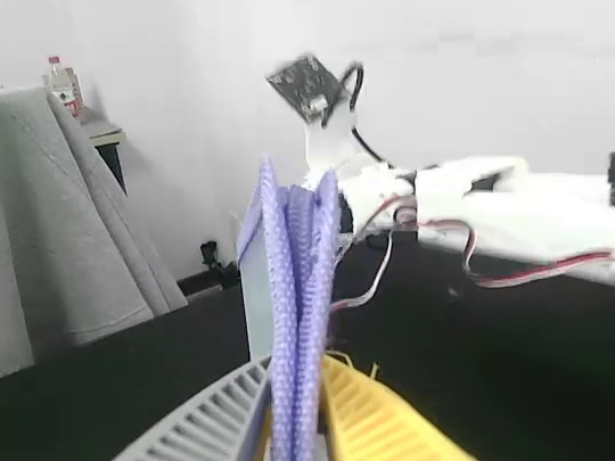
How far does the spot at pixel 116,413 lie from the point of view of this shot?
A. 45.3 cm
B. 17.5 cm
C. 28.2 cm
A
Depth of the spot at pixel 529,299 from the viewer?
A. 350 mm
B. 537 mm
B
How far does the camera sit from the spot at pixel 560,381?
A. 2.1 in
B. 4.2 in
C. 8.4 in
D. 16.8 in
D
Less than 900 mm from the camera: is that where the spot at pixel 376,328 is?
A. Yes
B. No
A
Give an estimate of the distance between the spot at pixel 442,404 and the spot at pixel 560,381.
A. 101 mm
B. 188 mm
A
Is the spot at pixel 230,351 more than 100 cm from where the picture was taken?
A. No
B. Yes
A
